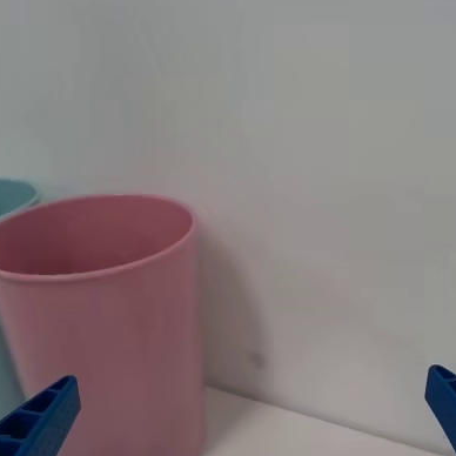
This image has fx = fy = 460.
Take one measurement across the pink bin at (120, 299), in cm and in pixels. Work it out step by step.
True size ≈ 14.2 cm
Edges: (21, 378), (197, 312)
Size in pixels = sqrt((197 - 21)^2 + (378 - 312)^2) = 188 px
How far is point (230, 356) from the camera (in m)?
0.489
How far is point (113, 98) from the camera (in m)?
0.416
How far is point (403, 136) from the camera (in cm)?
33.7
